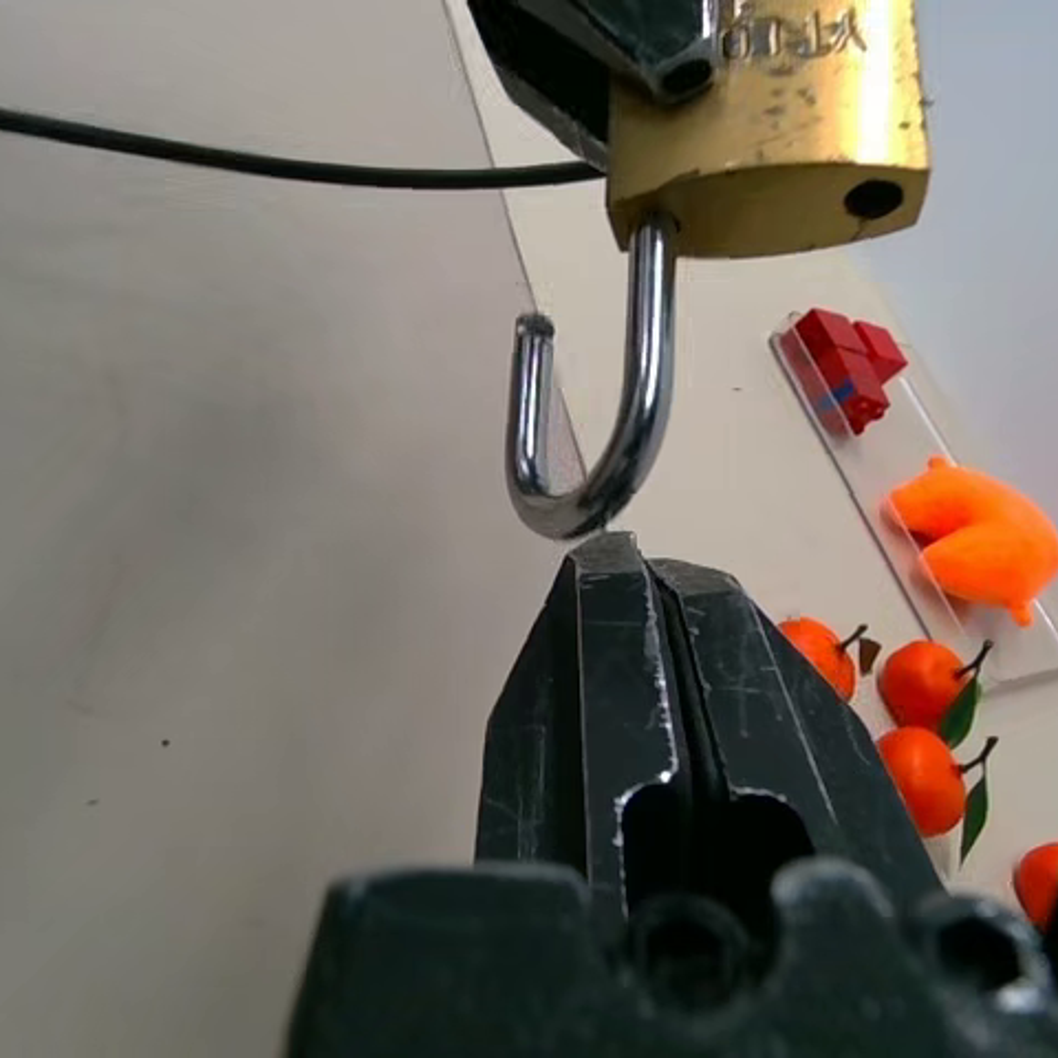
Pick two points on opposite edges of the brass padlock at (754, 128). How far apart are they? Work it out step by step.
Physical size ~ 3.4 cm
Edge pixels: (611, 128), (924, 128)
Size in pixels = 924 - 611 = 313 px
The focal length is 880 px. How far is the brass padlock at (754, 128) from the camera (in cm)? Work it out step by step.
Depth = focal length * physical size / size in pixels = 880 * 3.4 / 313 = 9.6 cm
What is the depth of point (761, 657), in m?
0.07
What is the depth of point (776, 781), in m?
0.06
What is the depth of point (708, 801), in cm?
6.2
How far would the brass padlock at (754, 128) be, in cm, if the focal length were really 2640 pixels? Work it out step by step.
Depth = focal length * physical size / size in pixels = 2640 * 3.4 / 313 = 28.7 cm
